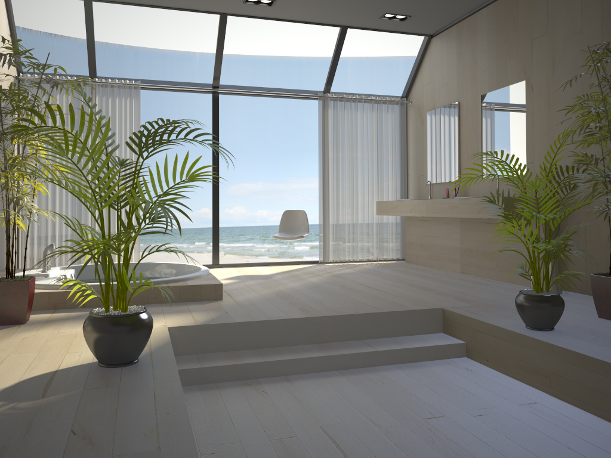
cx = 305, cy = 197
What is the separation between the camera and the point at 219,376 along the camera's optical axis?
2.90 meters

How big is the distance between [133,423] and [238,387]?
1162 mm

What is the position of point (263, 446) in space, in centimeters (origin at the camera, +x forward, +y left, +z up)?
(212, 17, -100)

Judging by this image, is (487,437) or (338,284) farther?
(338,284)

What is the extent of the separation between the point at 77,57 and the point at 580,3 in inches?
549

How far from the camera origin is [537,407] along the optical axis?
2.52 meters

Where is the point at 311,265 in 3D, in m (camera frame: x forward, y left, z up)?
(6.35, -0.07, -0.82)

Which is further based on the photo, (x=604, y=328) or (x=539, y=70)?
(x=539, y=70)

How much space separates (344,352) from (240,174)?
44.9ft

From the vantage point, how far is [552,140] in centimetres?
448

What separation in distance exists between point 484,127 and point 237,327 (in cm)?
346

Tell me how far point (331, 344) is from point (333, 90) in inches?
561

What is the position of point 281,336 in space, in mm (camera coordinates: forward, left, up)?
(3287, 147, -864)

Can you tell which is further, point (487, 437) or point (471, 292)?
point (471, 292)

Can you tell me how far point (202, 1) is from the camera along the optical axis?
526cm

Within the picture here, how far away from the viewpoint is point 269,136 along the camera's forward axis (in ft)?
54.8

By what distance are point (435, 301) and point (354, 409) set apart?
158 centimetres

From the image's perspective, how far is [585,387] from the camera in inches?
97.2

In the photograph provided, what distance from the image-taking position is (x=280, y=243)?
54.6ft

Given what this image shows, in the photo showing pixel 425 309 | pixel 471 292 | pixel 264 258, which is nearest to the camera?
pixel 425 309

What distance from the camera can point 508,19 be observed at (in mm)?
5024

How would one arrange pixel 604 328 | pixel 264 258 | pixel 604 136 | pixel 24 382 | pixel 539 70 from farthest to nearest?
pixel 264 258, pixel 539 70, pixel 604 136, pixel 604 328, pixel 24 382

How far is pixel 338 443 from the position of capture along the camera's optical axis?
2.14 meters
